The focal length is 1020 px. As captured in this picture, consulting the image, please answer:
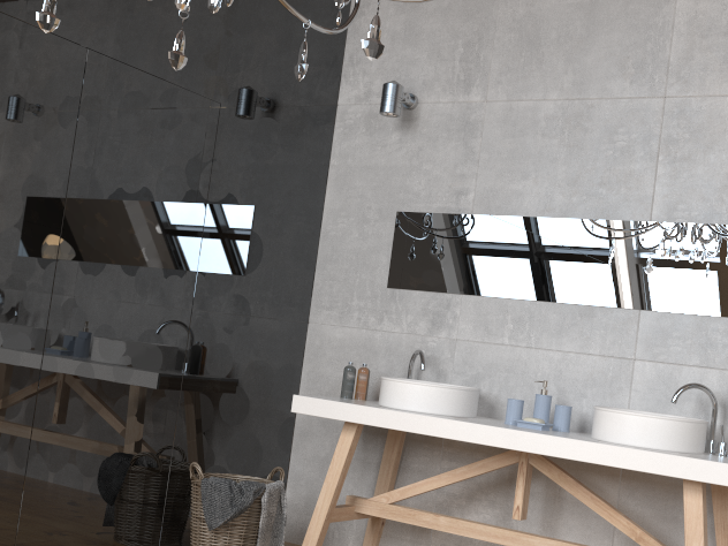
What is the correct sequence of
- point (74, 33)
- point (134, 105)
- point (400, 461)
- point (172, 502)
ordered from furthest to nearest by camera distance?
1. point (400, 461)
2. point (172, 502)
3. point (134, 105)
4. point (74, 33)

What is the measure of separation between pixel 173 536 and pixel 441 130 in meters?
2.24

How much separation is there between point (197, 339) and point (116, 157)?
0.90m

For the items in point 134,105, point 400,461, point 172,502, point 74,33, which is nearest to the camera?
point 74,33

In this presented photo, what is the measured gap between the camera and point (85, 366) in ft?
13.3

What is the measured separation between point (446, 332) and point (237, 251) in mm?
1034

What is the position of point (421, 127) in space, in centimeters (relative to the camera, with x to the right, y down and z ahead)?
(28, -71, 500)

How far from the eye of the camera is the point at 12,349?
12.4 ft

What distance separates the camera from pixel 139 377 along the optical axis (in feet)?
14.1

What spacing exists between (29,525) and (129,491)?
19.3 inches

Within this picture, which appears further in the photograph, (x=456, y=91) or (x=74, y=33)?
(x=456, y=91)

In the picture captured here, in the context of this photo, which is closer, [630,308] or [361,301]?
[630,308]

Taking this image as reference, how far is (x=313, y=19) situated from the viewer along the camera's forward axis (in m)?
5.11

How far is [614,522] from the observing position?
391 centimetres

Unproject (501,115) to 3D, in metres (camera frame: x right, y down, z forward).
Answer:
(0.64, -0.73, 4.76)

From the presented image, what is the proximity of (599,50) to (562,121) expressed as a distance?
1.15 ft

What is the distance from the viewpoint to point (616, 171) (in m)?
4.40

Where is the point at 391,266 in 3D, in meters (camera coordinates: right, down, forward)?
(0.13, -0.03, 4.98)

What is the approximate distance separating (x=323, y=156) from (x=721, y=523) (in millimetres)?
2622

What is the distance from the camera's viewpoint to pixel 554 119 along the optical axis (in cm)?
460

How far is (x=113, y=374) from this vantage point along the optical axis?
4.19m

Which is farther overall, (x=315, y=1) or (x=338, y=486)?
(x=315, y=1)

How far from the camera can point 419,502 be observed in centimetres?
472
